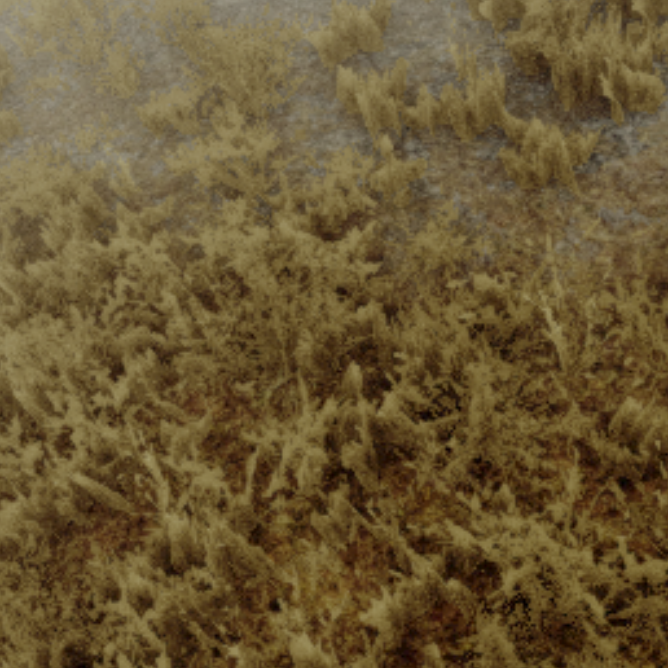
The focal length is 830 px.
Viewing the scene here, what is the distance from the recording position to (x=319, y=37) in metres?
5.12

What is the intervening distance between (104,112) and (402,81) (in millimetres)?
2120

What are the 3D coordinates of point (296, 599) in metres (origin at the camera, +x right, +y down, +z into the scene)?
(-0.18, 0.97, 3.44)

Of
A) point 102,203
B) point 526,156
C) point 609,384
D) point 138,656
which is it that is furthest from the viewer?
point 102,203

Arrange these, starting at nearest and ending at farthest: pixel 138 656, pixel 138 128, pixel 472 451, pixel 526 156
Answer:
pixel 138 656 < pixel 472 451 < pixel 526 156 < pixel 138 128

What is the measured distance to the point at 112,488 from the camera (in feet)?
13.0

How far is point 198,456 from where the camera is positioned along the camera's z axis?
12.6 feet

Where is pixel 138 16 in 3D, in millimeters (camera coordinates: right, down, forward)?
(-1540, -2539, 6188)

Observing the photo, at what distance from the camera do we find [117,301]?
166 inches

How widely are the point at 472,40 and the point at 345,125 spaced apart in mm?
1020

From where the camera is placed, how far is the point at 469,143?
4.67 metres

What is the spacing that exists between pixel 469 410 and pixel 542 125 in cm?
163

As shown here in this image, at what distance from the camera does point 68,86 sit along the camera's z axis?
5.74 m

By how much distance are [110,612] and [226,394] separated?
1.20m

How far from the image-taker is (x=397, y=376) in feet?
13.4

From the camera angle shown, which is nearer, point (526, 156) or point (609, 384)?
point (609, 384)

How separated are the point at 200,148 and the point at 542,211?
175 cm

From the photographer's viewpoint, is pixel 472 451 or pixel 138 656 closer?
pixel 138 656

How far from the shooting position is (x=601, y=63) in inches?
178

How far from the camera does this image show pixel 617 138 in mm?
4505

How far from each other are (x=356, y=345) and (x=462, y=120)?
1.38 m

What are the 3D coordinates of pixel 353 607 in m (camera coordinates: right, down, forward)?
(0.03, 1.01, 3.53)

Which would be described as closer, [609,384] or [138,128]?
[609,384]
